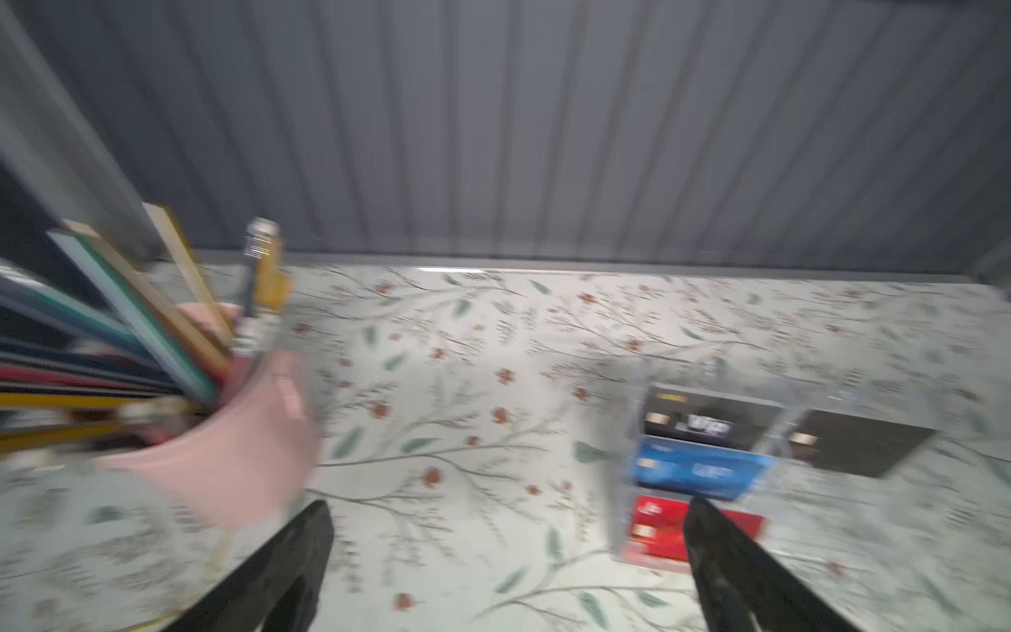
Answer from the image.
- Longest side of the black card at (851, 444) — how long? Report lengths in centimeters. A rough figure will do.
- 8 cm.
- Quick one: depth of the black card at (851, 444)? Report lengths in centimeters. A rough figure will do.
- 24 cm.
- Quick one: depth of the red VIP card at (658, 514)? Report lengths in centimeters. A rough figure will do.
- 24 cm.
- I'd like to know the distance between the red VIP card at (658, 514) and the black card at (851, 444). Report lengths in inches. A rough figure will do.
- 6 in.
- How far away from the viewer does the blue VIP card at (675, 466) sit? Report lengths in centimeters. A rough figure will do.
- 24 cm.
